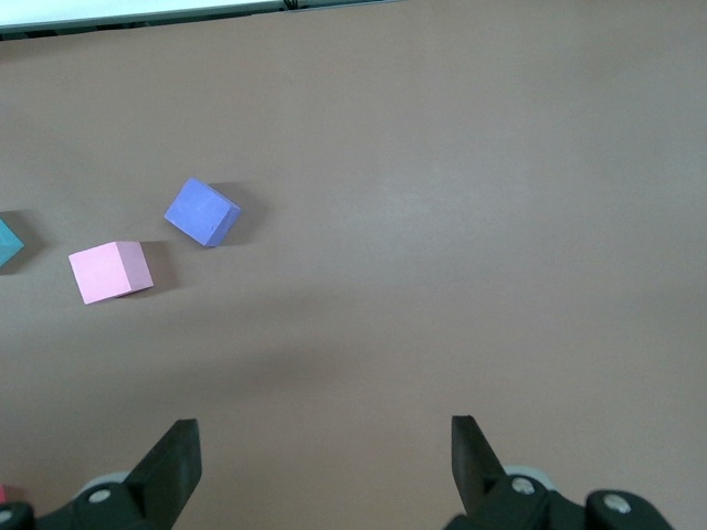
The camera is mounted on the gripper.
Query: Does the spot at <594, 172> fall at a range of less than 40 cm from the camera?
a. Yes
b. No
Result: b
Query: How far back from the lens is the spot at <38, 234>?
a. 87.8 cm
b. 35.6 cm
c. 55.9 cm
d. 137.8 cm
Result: c
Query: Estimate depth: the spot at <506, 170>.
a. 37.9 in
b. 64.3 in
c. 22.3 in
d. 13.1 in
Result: c
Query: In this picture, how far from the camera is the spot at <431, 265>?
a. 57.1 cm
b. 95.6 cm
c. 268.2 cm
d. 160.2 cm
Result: a
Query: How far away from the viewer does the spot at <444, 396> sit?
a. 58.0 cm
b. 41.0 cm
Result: a
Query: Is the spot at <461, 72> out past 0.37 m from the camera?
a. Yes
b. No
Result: a
